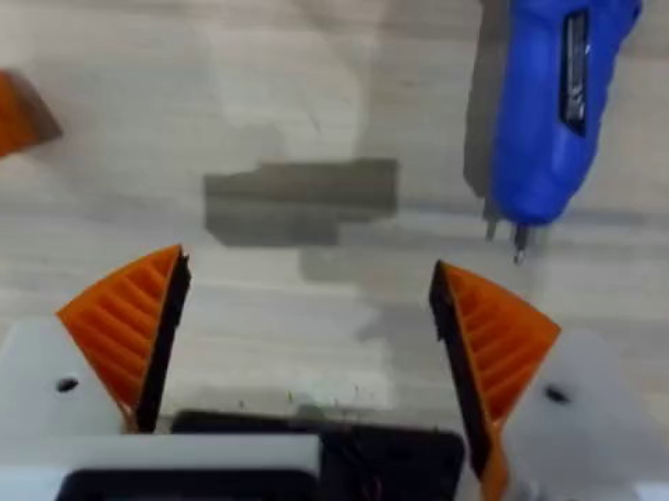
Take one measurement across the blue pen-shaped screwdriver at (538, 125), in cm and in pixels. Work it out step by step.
Real span ≈ 4.6 cm
Edge pixels: (496, 121), (598, 133)
Apparent span = √((598 − 496)² + (133 − 121)²) = 103 px
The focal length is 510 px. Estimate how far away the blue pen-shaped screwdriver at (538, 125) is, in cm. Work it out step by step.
Distance = focal length × real span ÷ apparent span = 510 × 4.6 ÷ 103 = 22.8 cm
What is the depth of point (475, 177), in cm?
28.7
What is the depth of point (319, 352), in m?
0.336
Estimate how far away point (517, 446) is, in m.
0.129
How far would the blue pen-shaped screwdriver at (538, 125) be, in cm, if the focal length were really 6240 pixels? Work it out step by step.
Distance = focal length × real span ÷ apparent span = 6240 × 4.6 ÷ 103 = 278.7 cm
